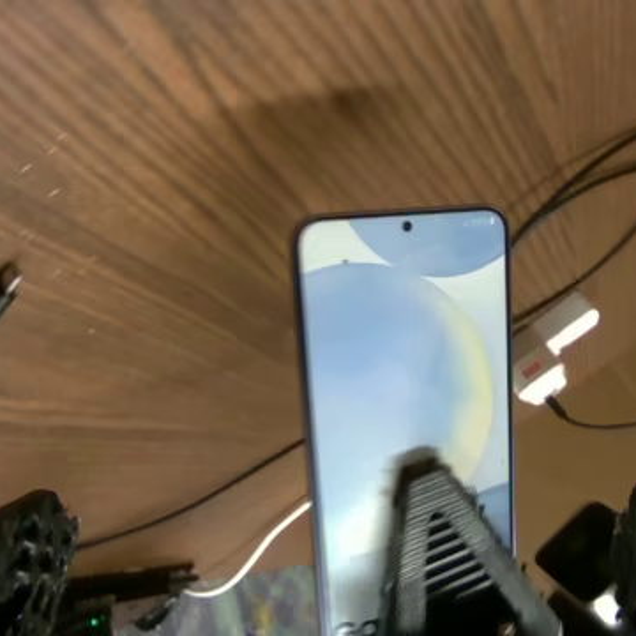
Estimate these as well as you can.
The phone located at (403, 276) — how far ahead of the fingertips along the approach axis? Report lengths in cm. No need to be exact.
10 cm.
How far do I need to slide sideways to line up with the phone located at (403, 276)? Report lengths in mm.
Right 17 mm.
